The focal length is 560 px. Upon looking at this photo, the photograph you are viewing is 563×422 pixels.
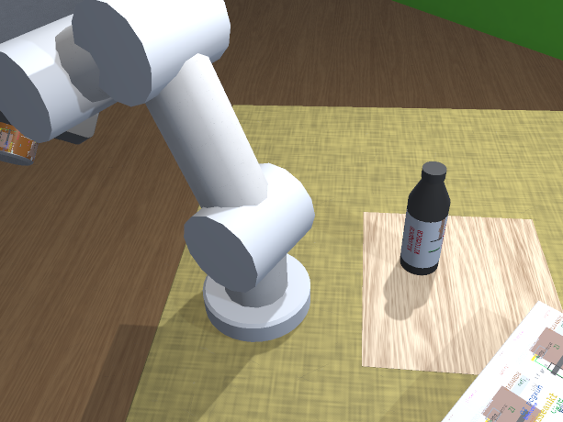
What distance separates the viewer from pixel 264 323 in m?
0.690

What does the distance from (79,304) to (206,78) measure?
1.468 m

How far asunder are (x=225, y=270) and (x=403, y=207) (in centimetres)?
36.9

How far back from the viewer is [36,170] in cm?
244.9

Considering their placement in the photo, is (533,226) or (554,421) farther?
(533,226)

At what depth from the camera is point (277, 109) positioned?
3.787ft

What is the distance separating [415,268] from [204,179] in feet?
1.115

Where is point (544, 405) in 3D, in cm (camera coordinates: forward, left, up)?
(56.8, -26.8, -19.9)

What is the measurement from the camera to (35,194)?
7.590ft

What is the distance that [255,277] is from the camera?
621 millimetres

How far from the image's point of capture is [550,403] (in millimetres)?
570

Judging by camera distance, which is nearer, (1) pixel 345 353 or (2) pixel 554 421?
(2) pixel 554 421

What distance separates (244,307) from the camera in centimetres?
71.0

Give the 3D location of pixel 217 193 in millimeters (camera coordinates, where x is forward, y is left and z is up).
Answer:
(614, 70, 20)

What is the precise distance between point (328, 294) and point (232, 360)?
6.35 inches

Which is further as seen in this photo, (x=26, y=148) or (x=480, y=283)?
(x=26, y=148)

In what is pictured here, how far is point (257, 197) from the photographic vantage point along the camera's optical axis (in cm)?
62.9
